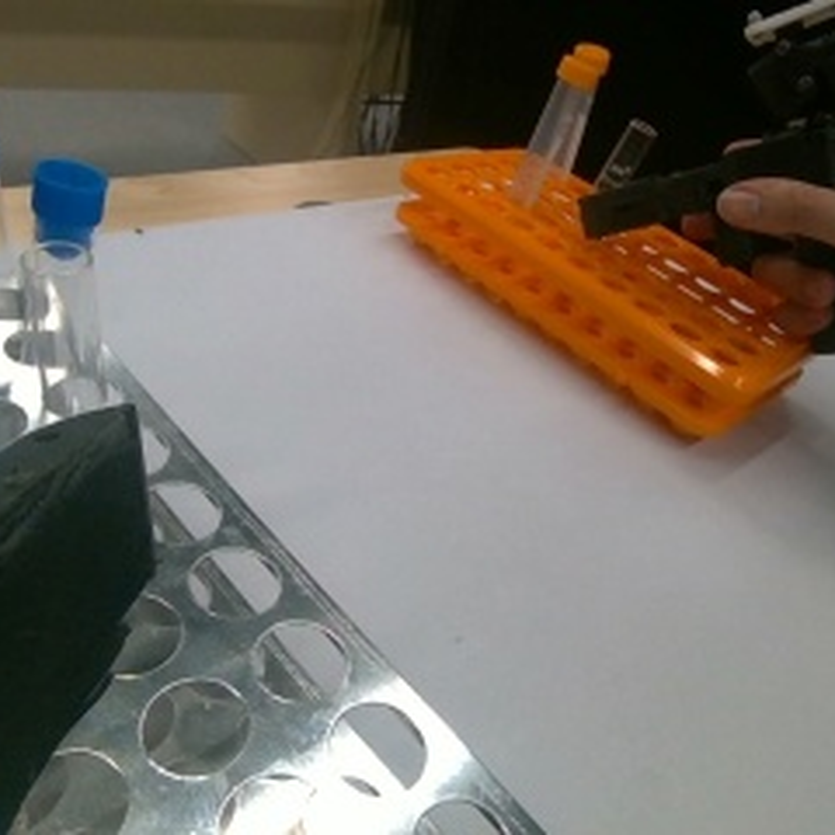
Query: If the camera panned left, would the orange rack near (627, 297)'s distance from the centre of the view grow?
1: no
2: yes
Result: 2
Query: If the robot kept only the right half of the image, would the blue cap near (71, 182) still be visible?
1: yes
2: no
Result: 2
